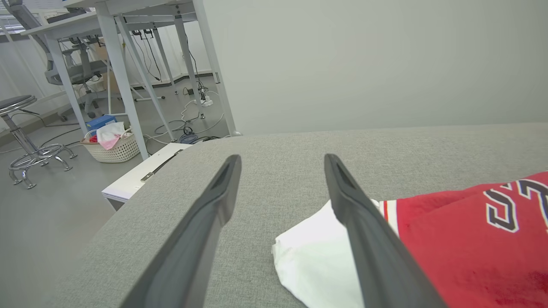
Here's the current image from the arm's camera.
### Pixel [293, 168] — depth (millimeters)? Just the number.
329

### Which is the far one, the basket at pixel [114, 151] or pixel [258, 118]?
basket at pixel [114, 151]

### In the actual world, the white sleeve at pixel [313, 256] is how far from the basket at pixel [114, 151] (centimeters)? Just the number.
133.6

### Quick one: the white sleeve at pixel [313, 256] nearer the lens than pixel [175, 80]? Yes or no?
yes

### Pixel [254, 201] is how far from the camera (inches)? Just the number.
11.2

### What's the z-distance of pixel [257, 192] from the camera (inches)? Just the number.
11.7

